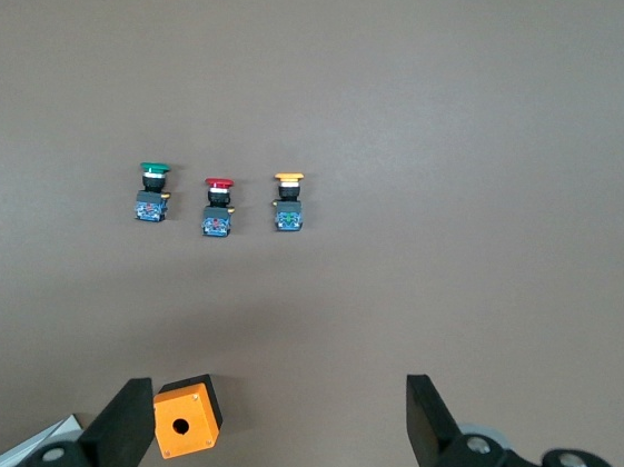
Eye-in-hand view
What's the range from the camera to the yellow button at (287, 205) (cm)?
57.5cm
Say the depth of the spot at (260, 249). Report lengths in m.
0.610m
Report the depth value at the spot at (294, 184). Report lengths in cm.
57.5cm
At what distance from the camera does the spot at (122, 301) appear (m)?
0.614m
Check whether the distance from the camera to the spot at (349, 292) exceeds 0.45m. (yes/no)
yes
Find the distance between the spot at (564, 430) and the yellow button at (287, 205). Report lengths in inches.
20.7in
